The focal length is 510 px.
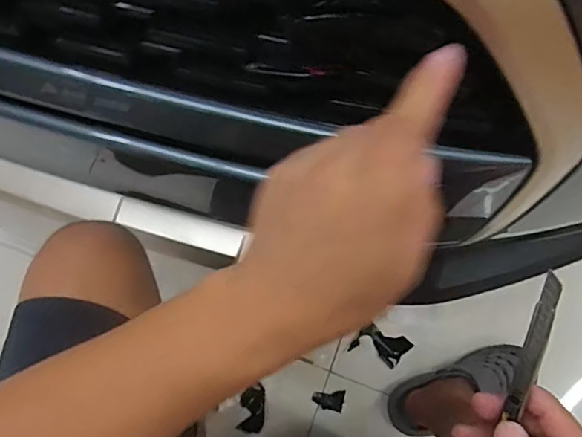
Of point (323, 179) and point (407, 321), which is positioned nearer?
point (323, 179)

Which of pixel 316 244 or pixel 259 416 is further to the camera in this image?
pixel 259 416

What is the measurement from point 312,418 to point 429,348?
0.840ft

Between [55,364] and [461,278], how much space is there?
1.859 ft

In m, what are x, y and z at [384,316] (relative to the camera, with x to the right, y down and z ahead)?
(0.179, 0.189, 0.982)

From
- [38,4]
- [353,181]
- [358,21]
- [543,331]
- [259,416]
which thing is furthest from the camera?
[259,416]

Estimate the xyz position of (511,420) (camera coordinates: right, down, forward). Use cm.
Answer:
(12.3, 11.3, 28.6)

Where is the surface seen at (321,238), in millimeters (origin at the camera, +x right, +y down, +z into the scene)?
(14, 9, 226)

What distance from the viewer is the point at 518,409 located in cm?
28.2

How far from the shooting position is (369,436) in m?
0.919

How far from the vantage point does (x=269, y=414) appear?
92.3cm

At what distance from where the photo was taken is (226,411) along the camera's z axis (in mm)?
916

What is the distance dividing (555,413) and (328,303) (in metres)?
0.144

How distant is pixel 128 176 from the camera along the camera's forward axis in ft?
3.661

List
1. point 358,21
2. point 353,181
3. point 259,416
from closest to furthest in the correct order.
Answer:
1. point 353,181
2. point 358,21
3. point 259,416

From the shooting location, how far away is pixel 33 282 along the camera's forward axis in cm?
48.8

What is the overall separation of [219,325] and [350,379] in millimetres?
766

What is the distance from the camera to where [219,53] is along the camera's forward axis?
1.086 ft

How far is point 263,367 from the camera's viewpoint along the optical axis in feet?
0.799

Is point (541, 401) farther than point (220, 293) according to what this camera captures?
Yes

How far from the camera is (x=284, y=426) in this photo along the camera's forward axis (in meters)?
0.920

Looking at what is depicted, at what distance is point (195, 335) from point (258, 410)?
2.431 feet

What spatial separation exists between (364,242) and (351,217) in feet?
0.042
